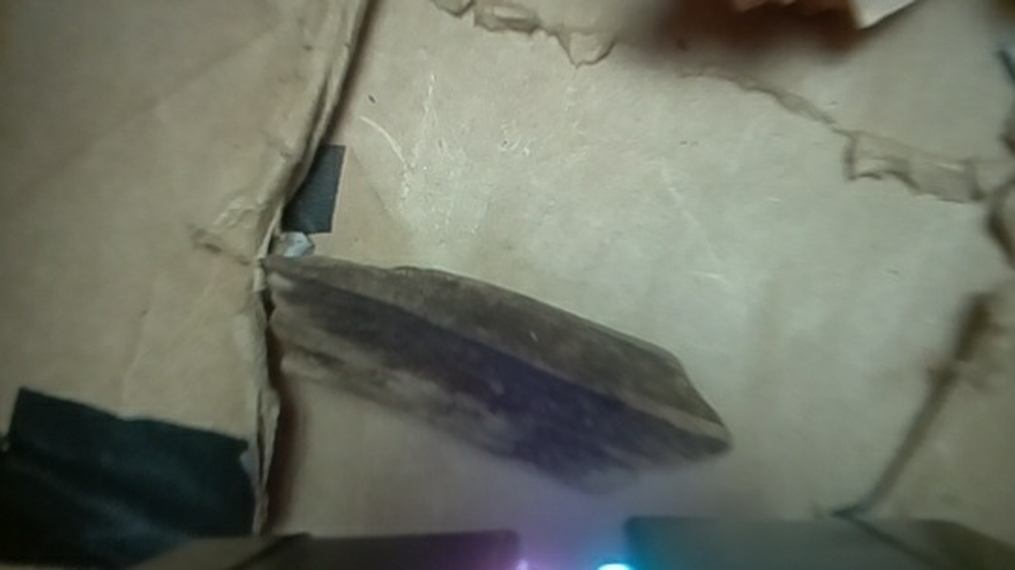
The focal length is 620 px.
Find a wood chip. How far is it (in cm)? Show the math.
Location: (489, 367)
Edge pixels: (271, 285), (716, 454)
Apparent size = √((716 - 271)² + (454 - 285)²) = 476 px
Actual size ≈ 7.4 cm
Distance = focal length × actual size / apparent size = 620 × 7.4 / 476 = 9.6 cm
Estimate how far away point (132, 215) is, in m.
0.096
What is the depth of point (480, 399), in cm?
9.6
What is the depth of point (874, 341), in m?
0.096
